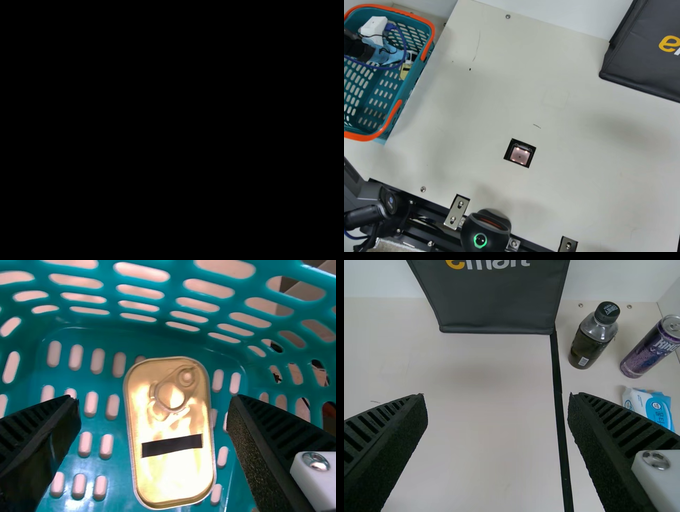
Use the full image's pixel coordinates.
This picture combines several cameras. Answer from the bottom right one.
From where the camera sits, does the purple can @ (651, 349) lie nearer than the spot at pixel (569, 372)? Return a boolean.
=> true
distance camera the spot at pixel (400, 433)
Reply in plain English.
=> It's 8.4 cm away.
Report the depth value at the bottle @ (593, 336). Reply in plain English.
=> The camera is 40.2 cm from the bottle @ (593, 336).
